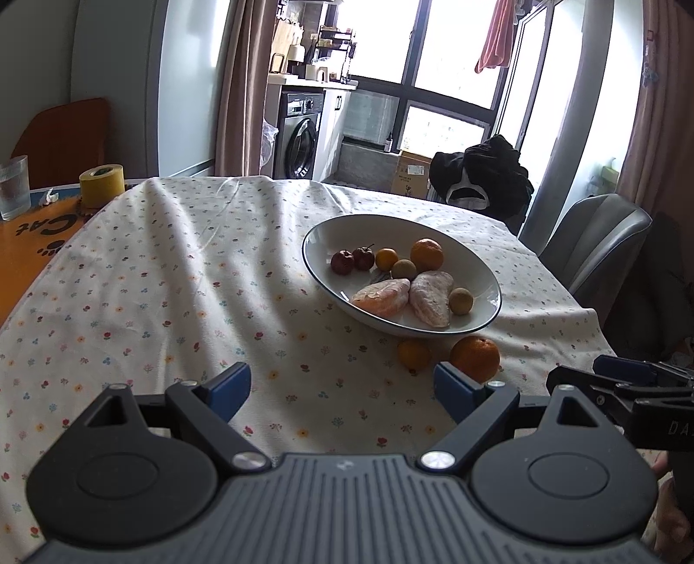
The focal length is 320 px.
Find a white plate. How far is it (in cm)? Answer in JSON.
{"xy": [345, 231], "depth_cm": 36.5}
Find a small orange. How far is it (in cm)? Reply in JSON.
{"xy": [476, 357], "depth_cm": 23.3}
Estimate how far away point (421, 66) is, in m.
2.205
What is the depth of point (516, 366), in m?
0.272
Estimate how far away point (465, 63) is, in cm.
207.3
